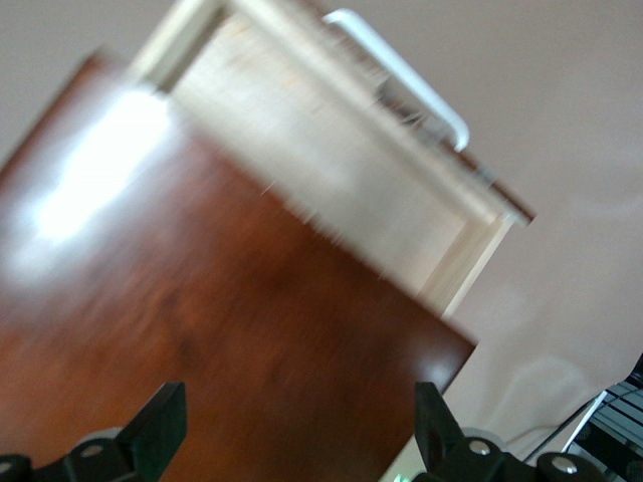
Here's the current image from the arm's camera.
[INFO] closest between the open drawer seen at x=342, y=181 and the spot at pixel x=397, y=30: the open drawer seen at x=342, y=181
[INFO] closest to lens, the spot at pixel x=303, y=328 or the spot at pixel x=63, y=148: the spot at pixel x=63, y=148
[INFO] the spot at pixel x=475, y=413 camera depth: 60 cm
[INFO] line length the open drawer seen at x=342, y=181 to the spot at pixel x=475, y=413: 46 cm
[INFO] the spot at pixel x=285, y=52 vs the spot at pixel x=167, y=39 nearer camera: the spot at pixel x=167, y=39
[INFO] 3D dist the spot at pixel x=167, y=39 to the spot at pixel x=303, y=328: 22 cm
